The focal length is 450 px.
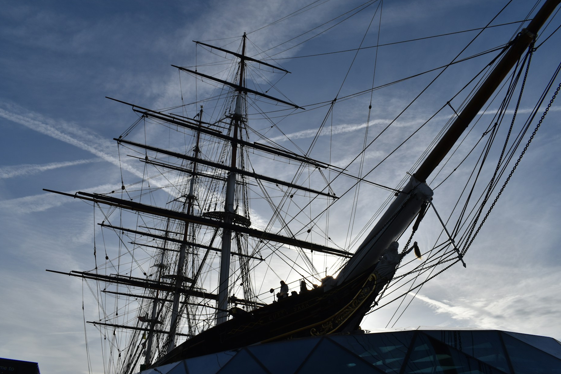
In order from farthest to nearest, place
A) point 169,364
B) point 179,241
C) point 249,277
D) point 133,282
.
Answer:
point 179,241, point 133,282, point 249,277, point 169,364

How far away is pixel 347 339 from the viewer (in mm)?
7073

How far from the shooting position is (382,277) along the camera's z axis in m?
11.5

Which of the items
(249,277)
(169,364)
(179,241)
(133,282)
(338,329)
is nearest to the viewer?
(169,364)

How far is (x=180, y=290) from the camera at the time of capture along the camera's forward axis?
3035 cm

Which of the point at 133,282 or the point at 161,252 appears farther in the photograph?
the point at 161,252

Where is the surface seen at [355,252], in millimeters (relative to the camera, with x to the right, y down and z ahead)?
(2106, 1828, 12608)

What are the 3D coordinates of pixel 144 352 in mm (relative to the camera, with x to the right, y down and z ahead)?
(-11363, 13762, 37573)

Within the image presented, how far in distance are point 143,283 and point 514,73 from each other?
27.3m

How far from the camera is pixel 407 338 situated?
698 centimetres

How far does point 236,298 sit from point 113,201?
7781mm

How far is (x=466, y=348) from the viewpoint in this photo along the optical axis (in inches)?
267

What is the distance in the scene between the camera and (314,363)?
667 cm

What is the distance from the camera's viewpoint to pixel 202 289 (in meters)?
35.7

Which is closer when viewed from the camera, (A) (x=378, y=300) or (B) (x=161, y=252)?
(A) (x=378, y=300)

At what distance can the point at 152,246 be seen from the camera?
3849cm

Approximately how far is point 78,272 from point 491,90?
1059 inches

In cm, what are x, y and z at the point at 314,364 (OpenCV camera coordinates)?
(49, 261, 665)

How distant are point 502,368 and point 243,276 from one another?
1799cm

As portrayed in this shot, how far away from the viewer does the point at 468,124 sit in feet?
35.1

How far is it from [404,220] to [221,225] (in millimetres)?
12664

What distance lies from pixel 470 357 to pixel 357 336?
5.47ft

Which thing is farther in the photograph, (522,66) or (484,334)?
(522,66)
